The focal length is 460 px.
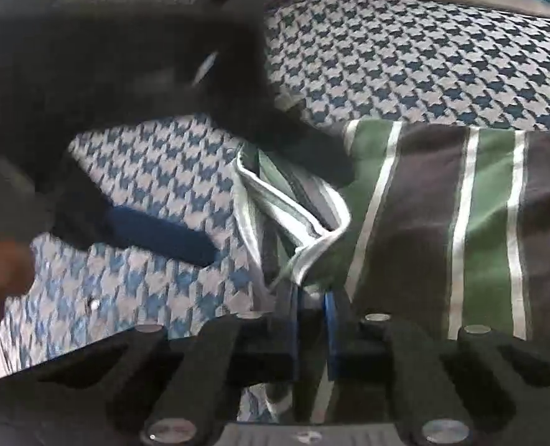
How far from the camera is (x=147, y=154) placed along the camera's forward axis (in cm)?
34.2

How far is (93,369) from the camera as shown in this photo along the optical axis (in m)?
0.076

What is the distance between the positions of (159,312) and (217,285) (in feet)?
0.107

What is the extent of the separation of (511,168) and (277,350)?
0.621 feet

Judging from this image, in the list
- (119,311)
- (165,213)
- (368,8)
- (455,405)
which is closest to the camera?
(455,405)

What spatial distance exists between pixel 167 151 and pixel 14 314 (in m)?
0.160

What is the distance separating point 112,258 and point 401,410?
0.233 metres

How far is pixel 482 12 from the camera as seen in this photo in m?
0.380

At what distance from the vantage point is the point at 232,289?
0.225 m

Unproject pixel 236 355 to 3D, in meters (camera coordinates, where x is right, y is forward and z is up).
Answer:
(-0.007, 0.086, -0.025)

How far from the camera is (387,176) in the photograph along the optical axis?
0.246 meters

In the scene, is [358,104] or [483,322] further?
[358,104]

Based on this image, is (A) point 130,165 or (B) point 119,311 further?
(A) point 130,165

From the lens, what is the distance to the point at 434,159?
0.245 metres

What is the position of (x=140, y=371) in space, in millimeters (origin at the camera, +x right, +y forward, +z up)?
(-23, 75, -26)

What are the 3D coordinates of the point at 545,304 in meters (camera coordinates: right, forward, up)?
(0.110, 0.165, -0.035)

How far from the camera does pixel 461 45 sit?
0.340 meters

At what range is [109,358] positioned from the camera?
0.079 meters

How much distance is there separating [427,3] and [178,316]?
397 mm

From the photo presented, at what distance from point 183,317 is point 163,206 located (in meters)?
0.091

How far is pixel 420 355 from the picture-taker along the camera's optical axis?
3.13 inches

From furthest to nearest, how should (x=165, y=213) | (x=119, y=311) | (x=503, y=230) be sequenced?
(x=165, y=213) > (x=119, y=311) > (x=503, y=230)

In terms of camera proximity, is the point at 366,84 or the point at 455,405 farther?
the point at 366,84
